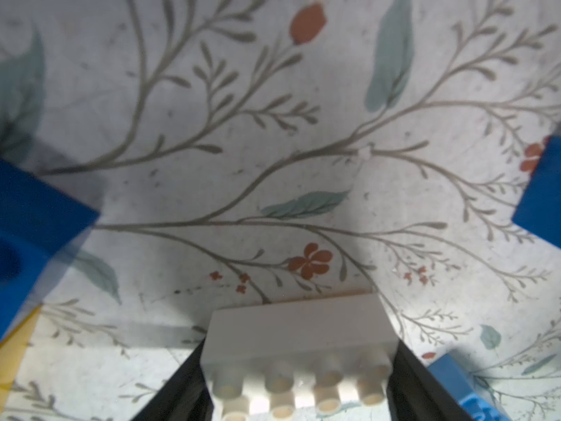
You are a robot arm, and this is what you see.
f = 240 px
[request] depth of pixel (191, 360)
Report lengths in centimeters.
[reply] ~7.9 centimeters
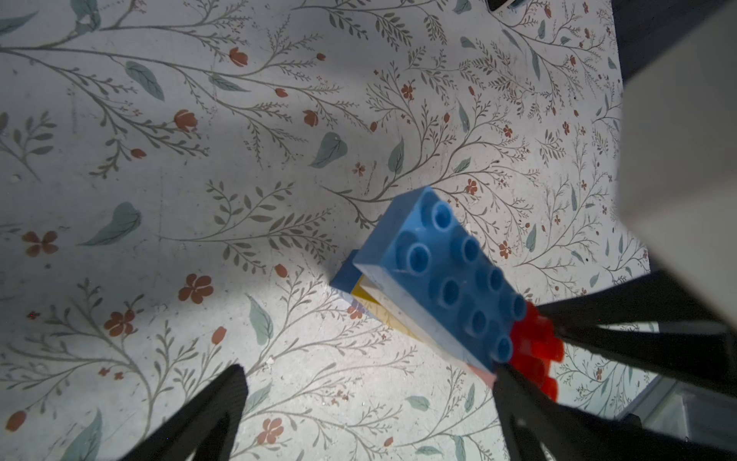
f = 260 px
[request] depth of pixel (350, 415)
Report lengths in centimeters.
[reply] ~18.7 centimeters
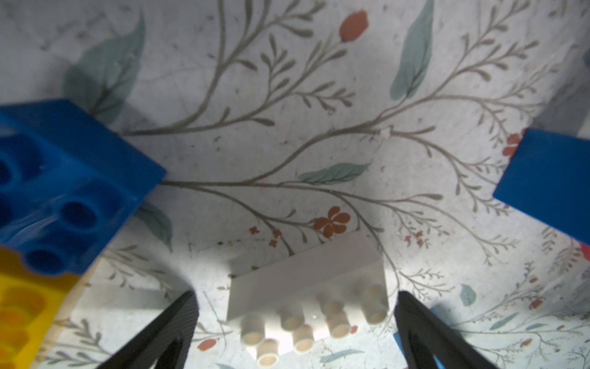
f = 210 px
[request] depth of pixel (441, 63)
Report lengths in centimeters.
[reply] ~7.1 centimeters
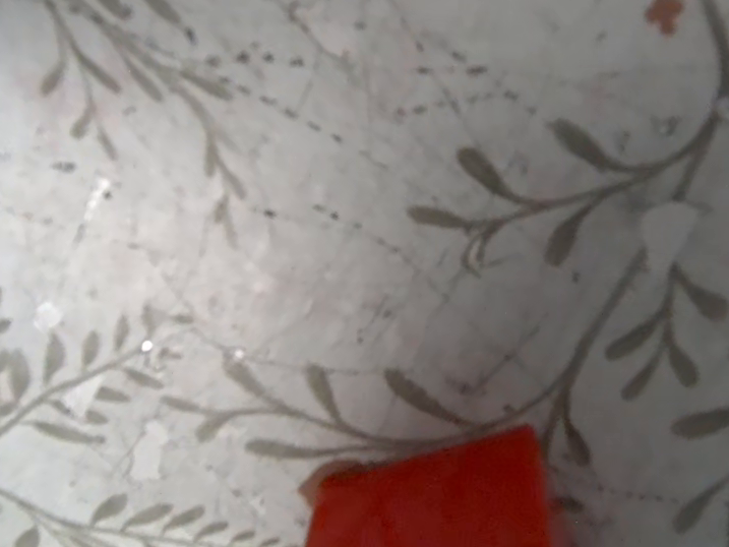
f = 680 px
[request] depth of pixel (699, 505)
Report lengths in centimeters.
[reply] ~9.4 centimeters
